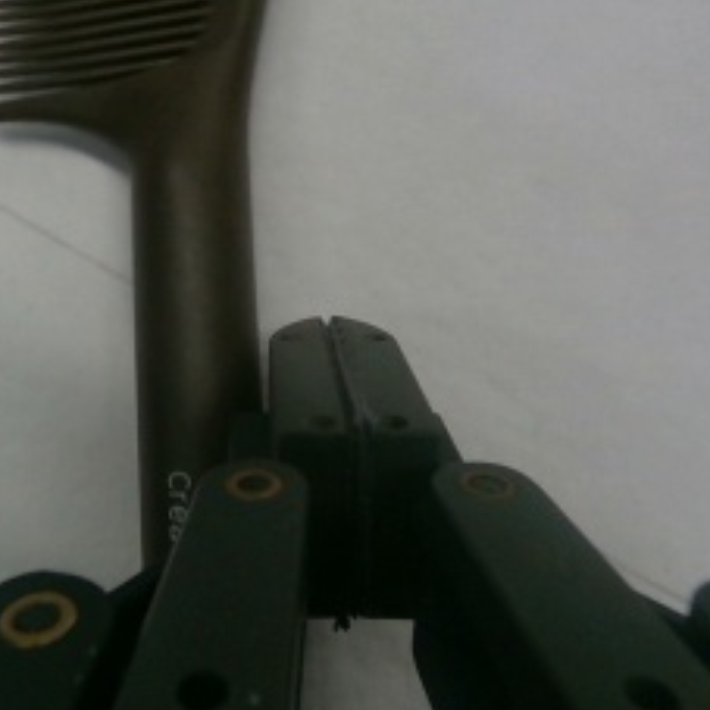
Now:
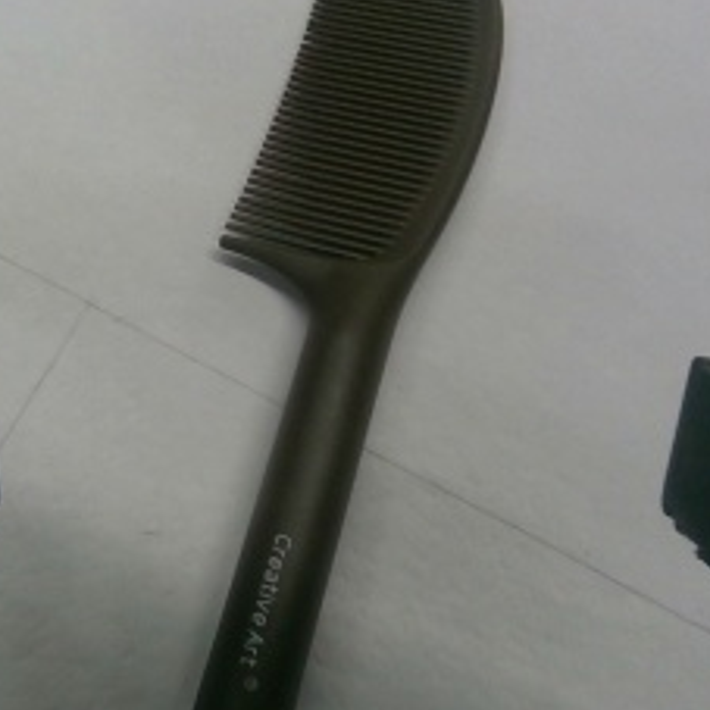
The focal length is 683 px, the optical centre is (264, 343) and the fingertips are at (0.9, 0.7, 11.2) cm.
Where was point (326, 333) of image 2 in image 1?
[155, 172]
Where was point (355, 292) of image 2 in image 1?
[172, 109]
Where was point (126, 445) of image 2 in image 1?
out of view
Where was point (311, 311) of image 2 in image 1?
[126, 158]
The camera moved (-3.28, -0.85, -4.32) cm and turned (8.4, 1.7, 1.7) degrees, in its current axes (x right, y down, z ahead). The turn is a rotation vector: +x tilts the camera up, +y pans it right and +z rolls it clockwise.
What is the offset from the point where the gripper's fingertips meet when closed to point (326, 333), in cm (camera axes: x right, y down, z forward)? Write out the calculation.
Same point in image 1: (155, 172)
Lens distortion: small
Without the rotation = (155, 172) rotated by (-8.4, -1.7, -1.7) degrees = (134, 278)
Disparity in x = 134 - 326 = -192 px
Pixels from centre = 134 - 264 = -130 px
Depth = (focal length * move right - pixels from centre * move ahead) / disparity = (683 * (-3.28) - (-130) * (-4.32)) / (-192) = (-2240.24 - 561.6) / (-192) = -2801.84 / (-192) = 14.6 cm
Right of the camera = (x - centre x) * depth / focal length = (326 - 264) * 14.6 / 683 = 1.3 cm
Down from the camera = (y - centre y) * depth / focal length = (333 - 343) * 14.6 / 683 = -0.2 cm
Offset = (right, down, depth) - fingertips = (1.3, -0.2, 14.6) - (0.9, 0.7, 11.2) = (0.4, -0.9, 3.4) cm
If I closed now, would that point be between the fingertips? no
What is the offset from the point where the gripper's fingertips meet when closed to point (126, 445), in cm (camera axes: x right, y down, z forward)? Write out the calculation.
Same point in image 1: out of view, so can't triangulate
Estimated depth ≈ 15.8 cm
Right of the camera = (x - centre x) * depth / focal length = (126 - 264) * 15.8 / 683 = -3.2 cm
Down from the camera = (y - centre y) * depth / focal length = (445 - 343) * 15.8 / 683 = 2.4 cm
Offset = (right, down, depth) - fingertips = (-3.2, 2.4, 15.8) - (0.9, 0.7, 11.2) = (-4.1, 1.7, 4.6) cm
If I closed now, would that point be between the fingertips? no
